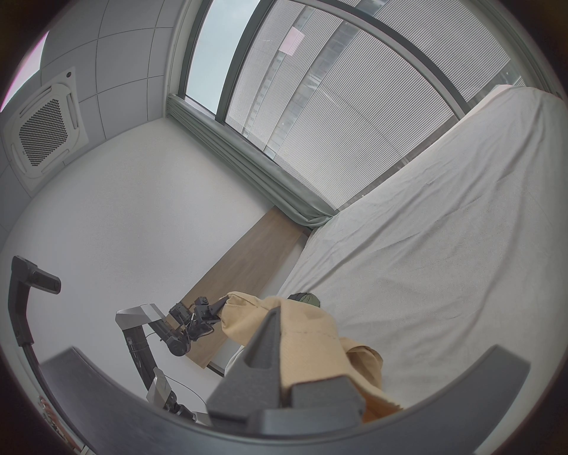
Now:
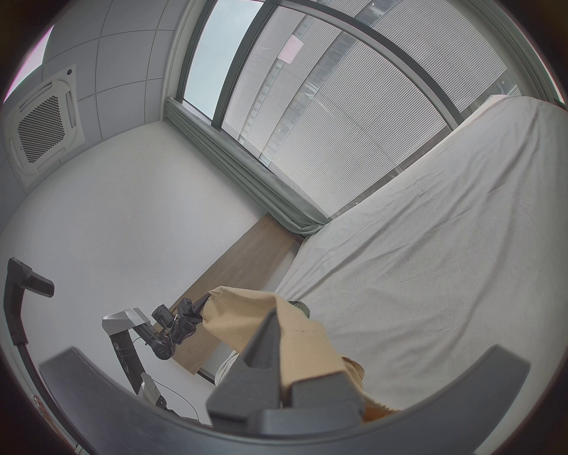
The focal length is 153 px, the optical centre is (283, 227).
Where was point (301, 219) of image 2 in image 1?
[308, 212]
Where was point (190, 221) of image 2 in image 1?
[197, 216]
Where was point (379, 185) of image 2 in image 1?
[387, 176]
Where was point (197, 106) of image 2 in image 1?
[199, 101]
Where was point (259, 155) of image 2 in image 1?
[264, 148]
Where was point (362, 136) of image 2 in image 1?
[369, 126]
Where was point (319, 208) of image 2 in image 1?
[327, 200]
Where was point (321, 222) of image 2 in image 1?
[328, 214]
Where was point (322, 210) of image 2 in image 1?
[329, 202]
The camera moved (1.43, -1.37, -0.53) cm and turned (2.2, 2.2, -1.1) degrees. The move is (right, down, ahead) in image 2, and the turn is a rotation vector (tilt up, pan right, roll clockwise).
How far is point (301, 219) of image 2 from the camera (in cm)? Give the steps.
In image 1: (308, 212)
Lens distortion: small
Corrected for the turn = (308, 212) rotated by (-2.2, -2.2, 1.1) degrees = (302, 218)
Shift in x = 302 - 301 = 1 px, too small to triangulate
Depth by eye ≈ 144.8 cm
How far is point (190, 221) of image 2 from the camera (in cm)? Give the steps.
In image 1: (197, 216)
Lens distortion: too large to triangulate
Depth by eye ≈ 116.2 cm
